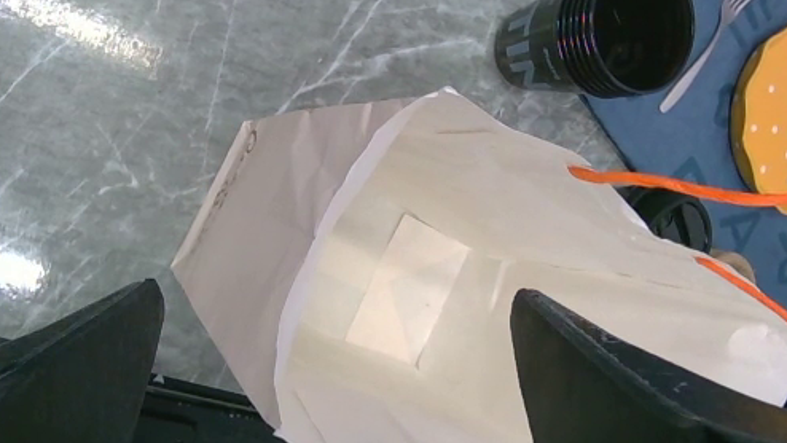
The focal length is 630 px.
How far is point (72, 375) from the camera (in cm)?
10.3
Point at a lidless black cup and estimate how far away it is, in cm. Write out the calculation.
Pixel: (610, 35)
Edges: (500, 70), (692, 6)
Apparent size = √((692 − 500)² + (70 − 6)²) = 202 px
Physical size ≈ 13.6 cm
Depth = focal length × physical size ÷ apparent size = 630 × 13.6 ÷ 202 = 42.4 cm
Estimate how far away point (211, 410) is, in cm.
44.2
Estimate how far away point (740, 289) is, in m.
0.245
